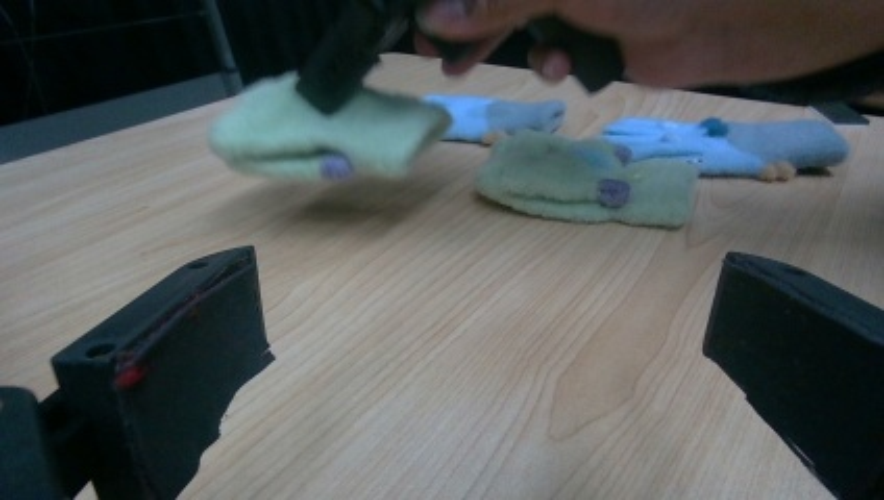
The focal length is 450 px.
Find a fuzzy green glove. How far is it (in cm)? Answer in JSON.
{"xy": [278, 140], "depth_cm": 22.0}
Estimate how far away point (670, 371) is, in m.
0.156
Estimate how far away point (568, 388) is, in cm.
15.3
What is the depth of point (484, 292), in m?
0.197
